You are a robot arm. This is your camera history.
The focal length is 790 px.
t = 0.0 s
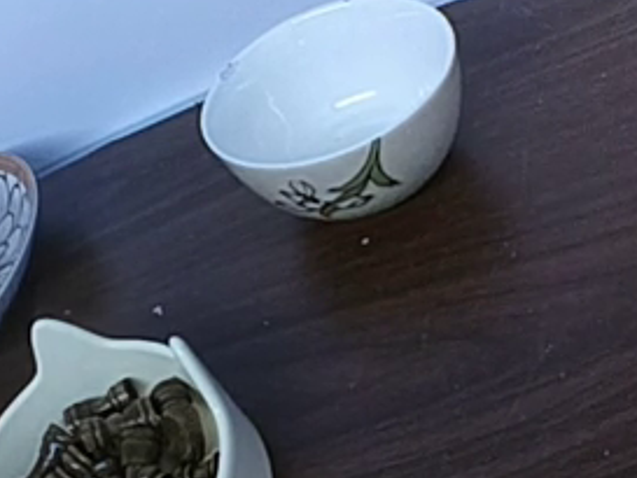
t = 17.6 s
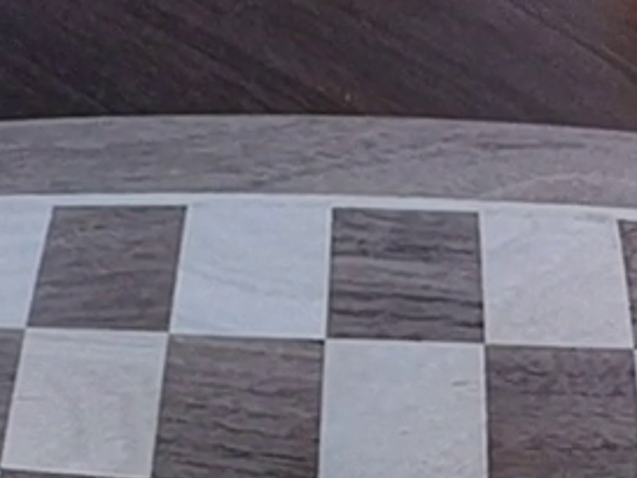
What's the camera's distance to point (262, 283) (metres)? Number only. 0.157
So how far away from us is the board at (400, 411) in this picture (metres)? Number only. 0.143
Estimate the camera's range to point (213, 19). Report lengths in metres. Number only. 0.230
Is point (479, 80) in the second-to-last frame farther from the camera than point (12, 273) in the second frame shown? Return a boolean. true
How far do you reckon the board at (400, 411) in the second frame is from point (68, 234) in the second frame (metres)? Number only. 0.079
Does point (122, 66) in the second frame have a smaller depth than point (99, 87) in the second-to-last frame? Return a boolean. true
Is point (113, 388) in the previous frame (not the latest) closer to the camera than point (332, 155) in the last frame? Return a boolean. false
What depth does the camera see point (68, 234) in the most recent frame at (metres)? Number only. 0.165
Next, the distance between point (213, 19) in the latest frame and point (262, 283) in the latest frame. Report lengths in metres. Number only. 0.106
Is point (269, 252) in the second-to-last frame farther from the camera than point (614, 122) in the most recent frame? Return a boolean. true
